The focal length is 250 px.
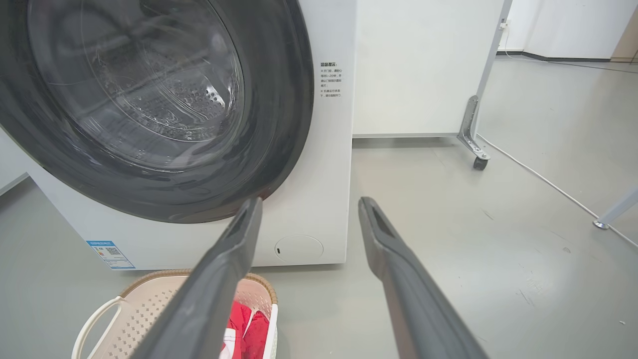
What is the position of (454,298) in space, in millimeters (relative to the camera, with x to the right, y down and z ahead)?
(292, 214, 518)

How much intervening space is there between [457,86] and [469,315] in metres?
0.814

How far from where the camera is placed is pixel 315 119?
37.9cm

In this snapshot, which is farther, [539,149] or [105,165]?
[539,149]

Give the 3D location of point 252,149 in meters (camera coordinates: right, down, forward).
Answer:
(-0.103, -0.077, 0.383)

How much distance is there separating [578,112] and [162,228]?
2061mm

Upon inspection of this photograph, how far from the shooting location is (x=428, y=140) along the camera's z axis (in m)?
1.174

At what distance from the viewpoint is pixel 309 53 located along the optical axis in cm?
31.0

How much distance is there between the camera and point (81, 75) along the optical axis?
360mm

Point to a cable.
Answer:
[561,191]

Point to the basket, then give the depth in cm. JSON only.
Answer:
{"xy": [144, 304], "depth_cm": 44.8}

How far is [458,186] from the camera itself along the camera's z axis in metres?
0.849

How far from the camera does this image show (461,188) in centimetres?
83.8

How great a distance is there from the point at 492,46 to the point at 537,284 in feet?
2.603

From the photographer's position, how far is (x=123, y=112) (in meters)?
0.404

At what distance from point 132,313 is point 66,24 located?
0.465 m

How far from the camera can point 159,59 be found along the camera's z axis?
1.207ft

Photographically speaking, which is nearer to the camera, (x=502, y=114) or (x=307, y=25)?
(x=307, y=25)
